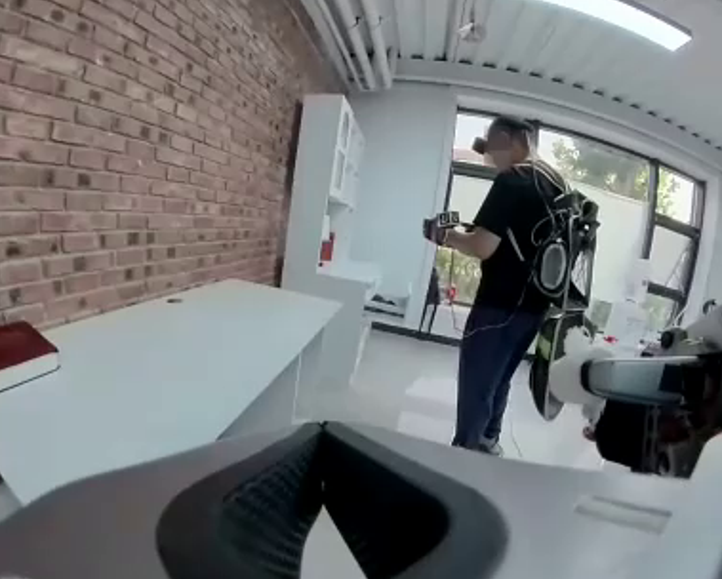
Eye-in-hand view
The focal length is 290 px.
> From the camera's point of view, is the person located at (509, 286) more than 2 m away? Reply YES or NO.
NO
> From the camera's point of view, is point (128, 139) more than 0.3 m away? Reply YES or NO.
YES
> From the camera's point of view, is point (220, 92) more than 0.5 m away? Reply YES or NO.
YES
